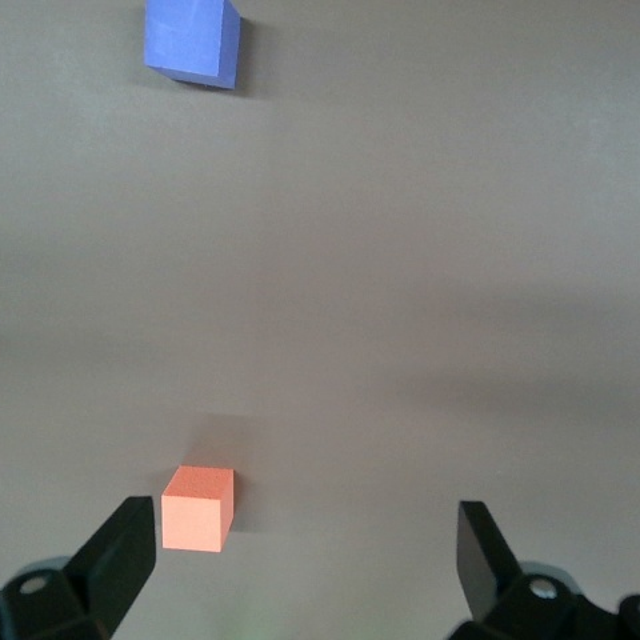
Q: If someone slid the blue block at pixel (191, 34) farther out on the gripper's same side, would it move right or left as seen by the camera?
A: left
Q: If you convert top-origin pixel y to y-up coordinates using y' = height - y, which has the larger y', the orange block at pixel (198, 500) or the blue block at pixel (191, 34)?
A: the blue block
Q: After the wrist spins the camera 180 degrees about its viewing axis, where does the blue block at pixel (191, 34) appear, right or left?
A: right
